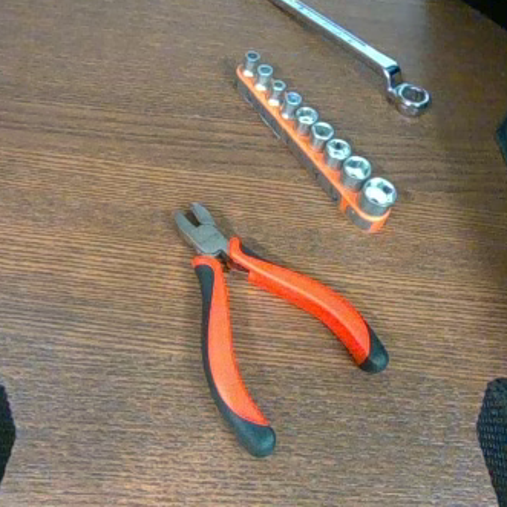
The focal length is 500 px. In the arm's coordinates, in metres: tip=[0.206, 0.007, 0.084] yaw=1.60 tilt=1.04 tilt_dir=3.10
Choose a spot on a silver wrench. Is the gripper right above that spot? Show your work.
Silver wrench: pixel (409, 98)
Where the gripper would land: (216, 477)
Error right in the image ≈ 0.105 m
Error up in the image ≈ 0.200 m
Image right, in the arm's axes = (cos(yaw), sin(yaw)) = (cos(1.60), sin(1.60)) = (-0.029, 1.000)
Image up, in the arm's axes = (-sin(yaw), cos(yaw)) = (-1.000, -0.029)
Move = error right * image right + error up * image up = 0.105 * (-0.029, 1.000) + 0.200 * (-1.000, -0.029) = (-0.203, 0.099) m
Goal = tip + move = (0.206, 0.007) + (-0.203, 0.099) = (0.003, 0.106) m
Distance to move = sqrt((-0.203)^2 + 0.099^2) = 0.226 m
Lined up (within 0.02 m)? 0.226 >= 0.02, so no
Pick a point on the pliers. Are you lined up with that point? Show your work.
Pliers: pixel (222, 253)
Where the gripper would land: (216, 477)
Error right in the image ≈ 0.000 m
Error up in the image ≈ 0.087 m
Image right, in the arm's axes = (cos(yaw), sin(yaw)) = (cos(1.60), sin(1.60)) = (-0.029, 1.000)
Image up, in the arm's axes = (-sin(yaw), cos(yaw)) = (-1.000, -0.029)
Move = error right * image right + error up * image up = 0.000 * (-0.029, 1.000) + 0.087 * (-1.000, -0.029) = (-0.087, -0.003) m
Goal = tip + move = (0.206, 0.007) + (-0.087, -0.003) = (0.119, 0.004) m
Distance to move = sqrt((-0.087)^2 + (-0.003)^2) = 0.087 m
Lined up (within 0.02 m)? 0.087 >= 0.02, so no
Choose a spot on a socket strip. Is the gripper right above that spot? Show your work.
Socket strip: pixel (362, 193)
Where the gripper would land: (216, 477)
Error right in the image ≈ 0.062 m
Error up in the image ≈ 0.118 m
Image right, in the arm's axes = (cos(yaw), sin(yaw)) = (cos(1.60), sin(1.60)) = (-0.029, 1.000)
Image up, in the arm's axes = (-sin(yaw), cos(yaw)) = (-1.000, -0.029)
Move = error right * image right + error up * image up = 0.062 * (-0.029, 1.000) + 0.118 * (-1.000, -0.029) = (-0.120, 0.059) m
Goal = tip + move = (0.206, 0.007) + (-0.120, 0.059) = (0.086, 0.066) m
Distance to move = sqrt((-0.120)^2 + 0.059^2) = 0.134 m
Lined up (within 0.02 m)? 0.134 >= 0.02, so no
